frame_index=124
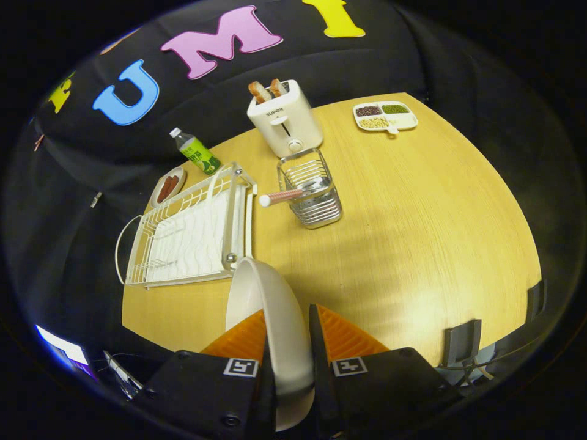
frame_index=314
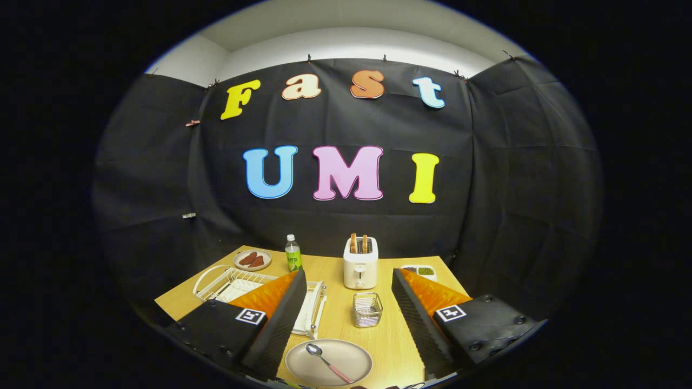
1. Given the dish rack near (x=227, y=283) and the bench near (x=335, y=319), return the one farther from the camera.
The dish rack.
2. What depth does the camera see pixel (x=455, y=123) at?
0.879 metres.
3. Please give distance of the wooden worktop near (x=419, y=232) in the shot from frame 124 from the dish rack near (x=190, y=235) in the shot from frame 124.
0.491 metres.
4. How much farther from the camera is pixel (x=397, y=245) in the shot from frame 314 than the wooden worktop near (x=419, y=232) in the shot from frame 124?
0.687 metres.
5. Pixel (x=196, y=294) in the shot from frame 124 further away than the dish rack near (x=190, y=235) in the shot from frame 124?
No.
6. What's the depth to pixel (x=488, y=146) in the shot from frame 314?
0.774 metres.
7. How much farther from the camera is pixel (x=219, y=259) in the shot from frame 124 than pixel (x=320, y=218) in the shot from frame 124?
0.072 metres.
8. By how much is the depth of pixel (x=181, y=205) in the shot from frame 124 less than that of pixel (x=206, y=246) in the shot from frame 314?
0.328 metres.
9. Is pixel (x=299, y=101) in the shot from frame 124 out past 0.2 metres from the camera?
Yes.
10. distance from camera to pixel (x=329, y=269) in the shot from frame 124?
0.288 metres.
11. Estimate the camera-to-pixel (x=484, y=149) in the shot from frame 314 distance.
0.815 metres.
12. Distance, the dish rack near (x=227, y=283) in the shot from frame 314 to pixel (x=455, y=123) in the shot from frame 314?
1.549 metres.
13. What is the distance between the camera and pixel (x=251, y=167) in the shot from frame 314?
0.861 metres.
